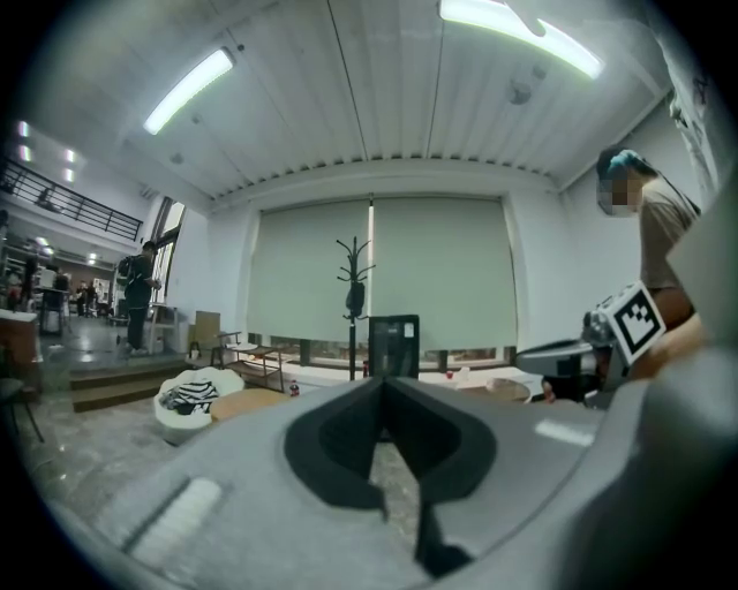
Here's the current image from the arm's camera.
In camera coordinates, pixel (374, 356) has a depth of 1.23 m.
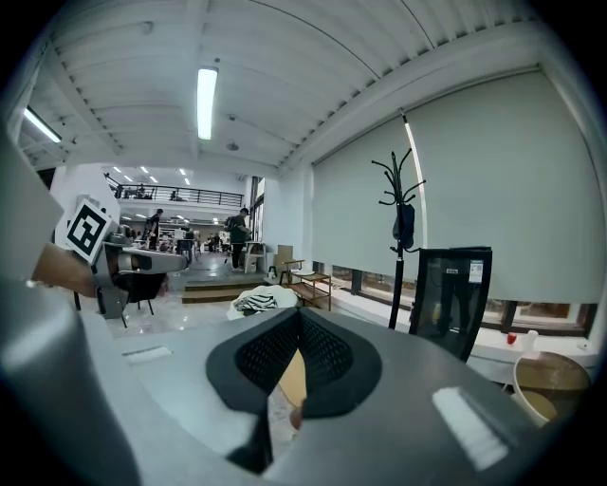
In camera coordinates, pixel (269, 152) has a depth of 2.55 m.
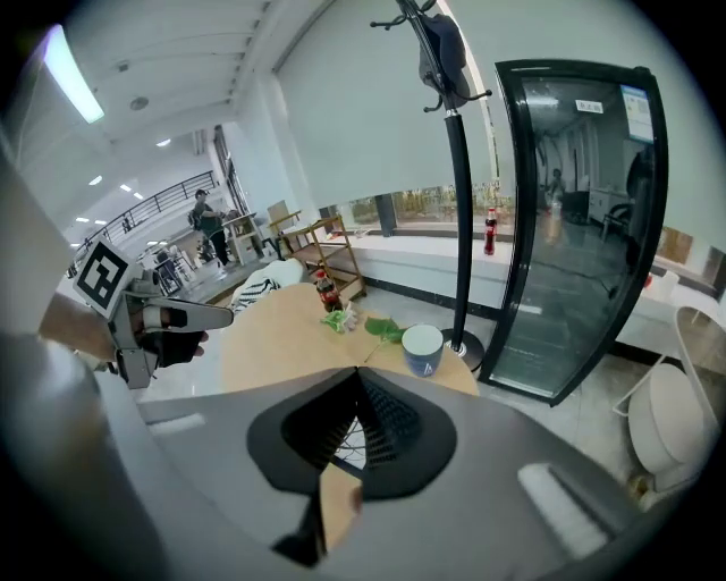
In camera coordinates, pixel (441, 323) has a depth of 0.93 m.
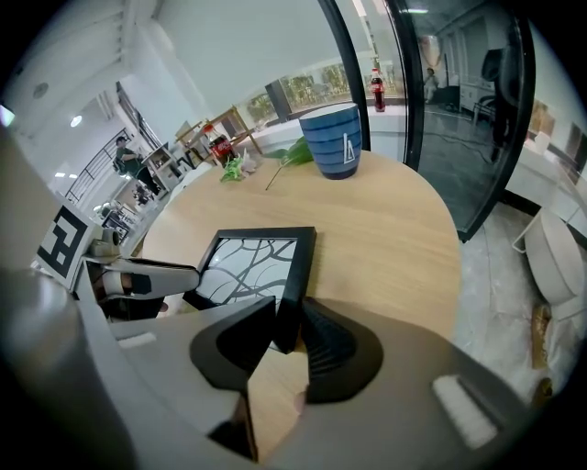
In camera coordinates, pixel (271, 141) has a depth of 1.00 m.
